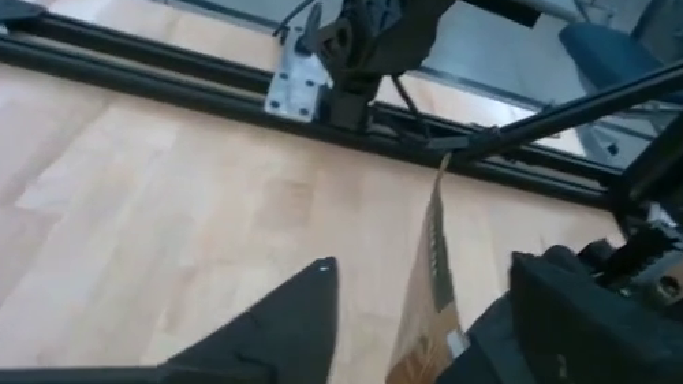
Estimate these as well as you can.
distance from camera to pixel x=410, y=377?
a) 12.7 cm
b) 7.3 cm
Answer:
a) 12.7 cm
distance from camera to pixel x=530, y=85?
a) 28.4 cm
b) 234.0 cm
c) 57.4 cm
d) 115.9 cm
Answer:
b) 234.0 cm
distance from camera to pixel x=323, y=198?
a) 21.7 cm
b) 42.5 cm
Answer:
b) 42.5 cm
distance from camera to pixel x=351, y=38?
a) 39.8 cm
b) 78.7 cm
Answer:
a) 39.8 cm
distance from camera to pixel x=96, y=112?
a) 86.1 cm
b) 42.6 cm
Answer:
b) 42.6 cm
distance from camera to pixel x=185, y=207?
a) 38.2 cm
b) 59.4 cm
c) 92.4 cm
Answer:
a) 38.2 cm
